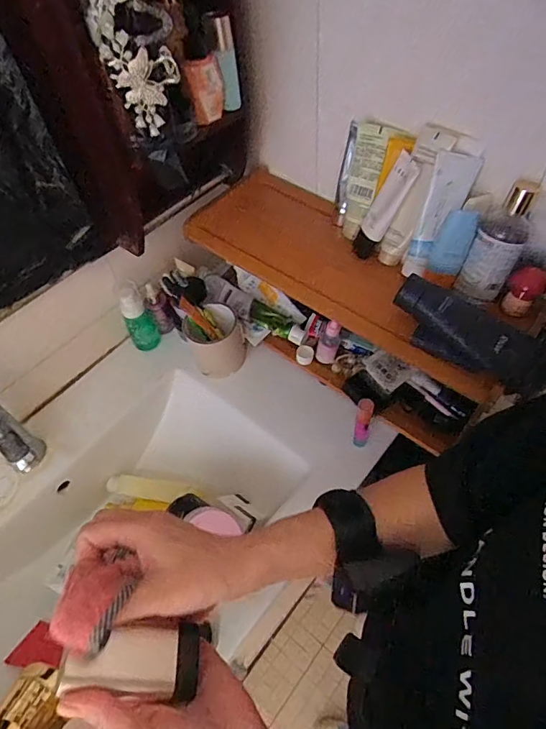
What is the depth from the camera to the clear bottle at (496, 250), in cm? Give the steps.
Edge pixels: (527, 180), (473, 303)
Real size across the line of sight ≈ 15.9 cm
Size in pixels = √((527 − 473)² + (303 − 180)²) = 134 px
Focal length ≈ 450 px
Distance from the camera = focal length × real size / size in pixels = 450 × 15.9 / 134 = 53.4 cm
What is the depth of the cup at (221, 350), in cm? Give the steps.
Edge pixels: (205, 305), (236, 372)
Real size across the line of sight ≈ 12.0 cm
Size in pixels = √((236 − 205)² + (372 − 305)²) = 74 px
Distance from the camera = focal length × real size / size in pixels = 450 × 12.0 / 74 = 73.0 cm
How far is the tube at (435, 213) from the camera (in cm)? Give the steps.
Edge pixels: (462, 153), (421, 275)
Real size across the line of sight ≈ 16.1 cm
Size in pixels = √((462 − 421)² + (275 − 153)²) = 129 px
Distance from the camera = focal length × real size / size in pixels = 450 × 16.1 / 129 = 56.2 cm
